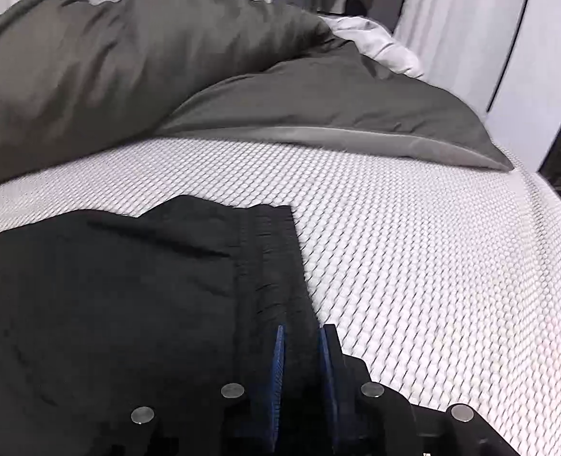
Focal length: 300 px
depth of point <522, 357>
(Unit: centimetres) Around 15.4 cm
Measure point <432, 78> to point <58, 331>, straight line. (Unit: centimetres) Around 222.0 cm
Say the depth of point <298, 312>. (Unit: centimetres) Around 16.3 cm
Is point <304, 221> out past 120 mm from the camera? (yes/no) Yes
